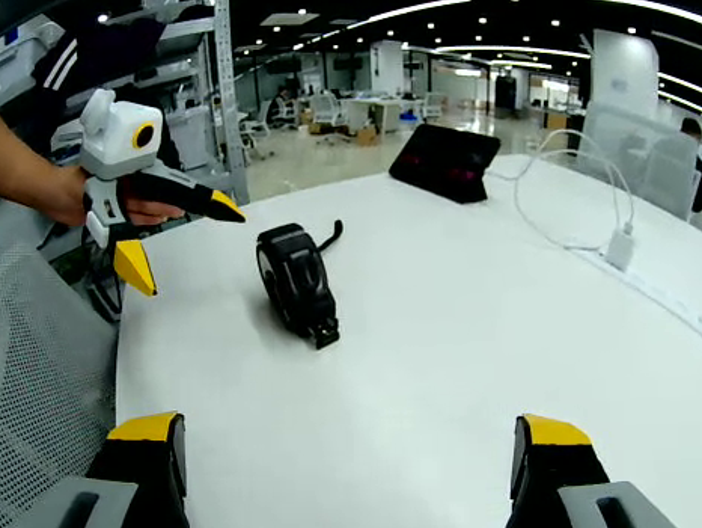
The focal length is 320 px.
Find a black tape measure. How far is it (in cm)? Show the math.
Position in the image: (288, 254)
Opposite edges: (295, 333), (300, 227)
Span in pixels = √((300 − 295)² + (333 − 227)²) = 106 px
Actual span ≈ 9.3 cm
Depth = focal length × actual span / span in pixels = 320 × 9.3 / 106 = 28.1 cm
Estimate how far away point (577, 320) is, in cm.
26.1
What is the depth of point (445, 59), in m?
4.894
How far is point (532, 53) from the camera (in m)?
4.325
